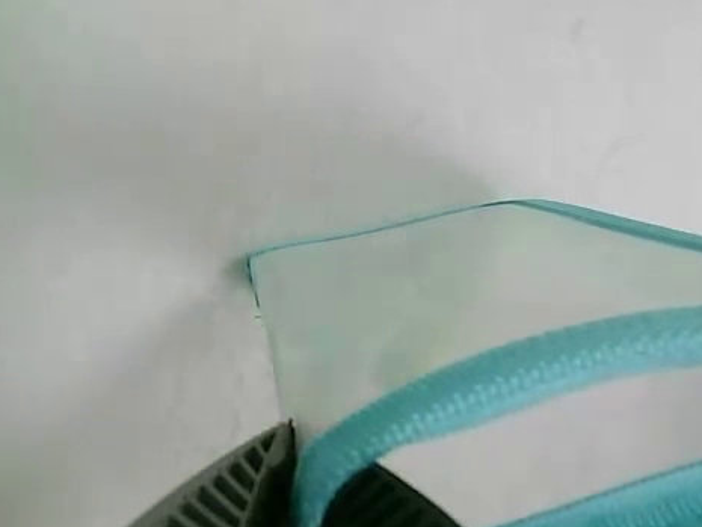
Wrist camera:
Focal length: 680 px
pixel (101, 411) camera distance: 27.7 centimeters.
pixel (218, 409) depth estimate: 28.1 centimeters.
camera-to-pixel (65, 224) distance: 28.7 centimeters.
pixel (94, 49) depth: 29.9 centimeters.
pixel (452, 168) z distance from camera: 30.2 centimeters.
